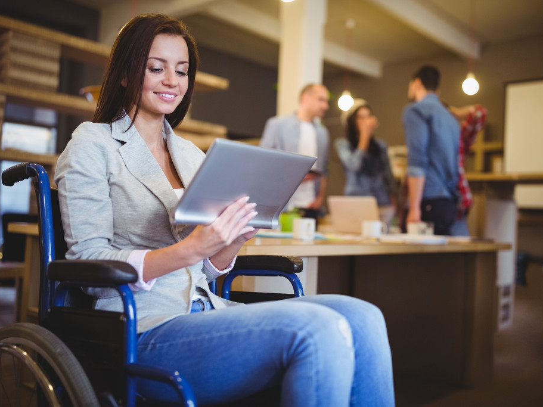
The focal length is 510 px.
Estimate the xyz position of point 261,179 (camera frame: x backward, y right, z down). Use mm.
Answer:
(-907, -17, -43)

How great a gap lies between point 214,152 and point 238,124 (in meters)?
7.48

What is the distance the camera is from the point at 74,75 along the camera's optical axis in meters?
6.21

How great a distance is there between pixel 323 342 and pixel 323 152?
9.85 ft

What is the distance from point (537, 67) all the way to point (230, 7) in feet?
13.4

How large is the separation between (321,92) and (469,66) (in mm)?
4653

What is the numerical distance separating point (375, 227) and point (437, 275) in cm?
59

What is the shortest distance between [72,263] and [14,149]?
111 inches

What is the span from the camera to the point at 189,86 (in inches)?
48.1

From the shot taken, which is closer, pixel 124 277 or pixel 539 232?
pixel 124 277

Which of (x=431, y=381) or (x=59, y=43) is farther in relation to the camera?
(x=59, y=43)

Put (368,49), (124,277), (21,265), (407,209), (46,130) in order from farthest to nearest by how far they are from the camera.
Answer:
(368,49)
(46,130)
(407,209)
(21,265)
(124,277)

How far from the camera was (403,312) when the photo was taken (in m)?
2.52

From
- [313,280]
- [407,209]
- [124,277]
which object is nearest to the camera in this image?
[124,277]

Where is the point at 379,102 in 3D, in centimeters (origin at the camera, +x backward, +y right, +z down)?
(-837, 176, -164)

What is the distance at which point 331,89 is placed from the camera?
9.11 m

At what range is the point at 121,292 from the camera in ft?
2.67

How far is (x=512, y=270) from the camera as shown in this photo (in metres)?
3.87

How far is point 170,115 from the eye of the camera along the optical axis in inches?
50.0

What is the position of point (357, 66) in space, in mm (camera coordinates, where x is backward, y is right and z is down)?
(-8032, 1342, -2142)

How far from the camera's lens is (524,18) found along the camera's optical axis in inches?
249

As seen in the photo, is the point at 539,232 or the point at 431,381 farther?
the point at 539,232

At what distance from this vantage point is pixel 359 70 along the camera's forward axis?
807cm
